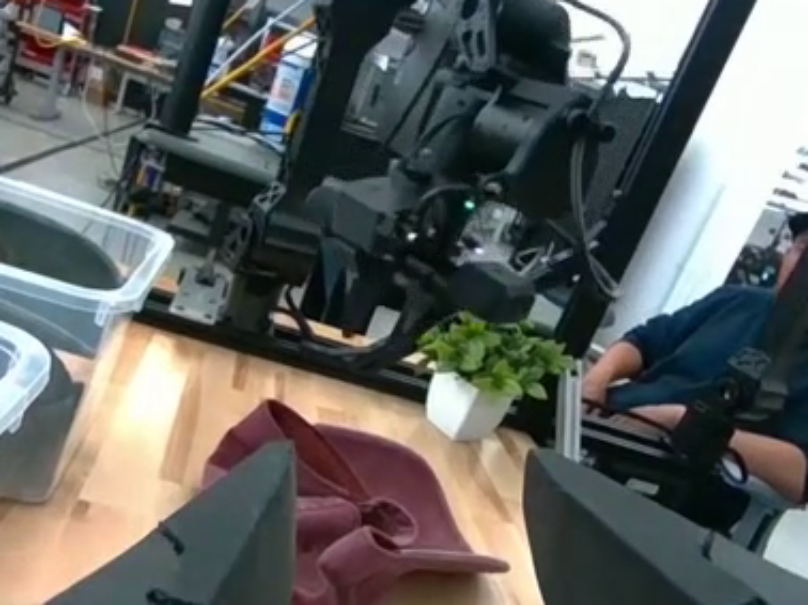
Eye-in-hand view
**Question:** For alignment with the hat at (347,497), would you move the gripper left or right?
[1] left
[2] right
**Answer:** 1

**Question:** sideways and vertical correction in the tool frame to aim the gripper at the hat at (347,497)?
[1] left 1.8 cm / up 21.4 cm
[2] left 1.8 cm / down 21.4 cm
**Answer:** 2

